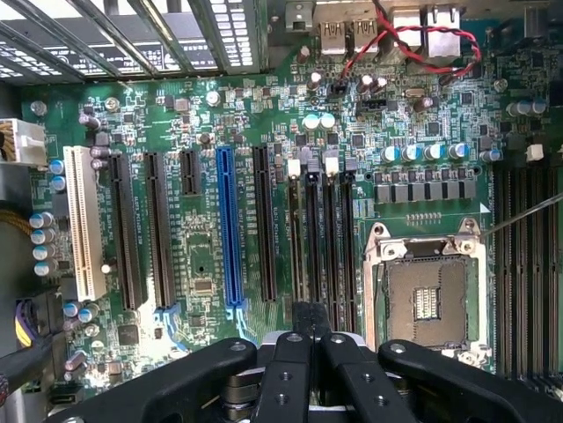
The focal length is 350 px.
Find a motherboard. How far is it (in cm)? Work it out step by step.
Location: (222, 200)
Edges: (53, 225), (496, 201)
Size in pixels = √((496 - 53)² + (225 - 201)²) = 444 px
True size ≈ 26.9 cm
Depth = focal length · true size / size in pixels = 350 · 26.9 / 444 = 21.2 cm
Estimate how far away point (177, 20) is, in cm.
20.3
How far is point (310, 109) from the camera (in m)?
0.20
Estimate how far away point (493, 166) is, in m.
0.21
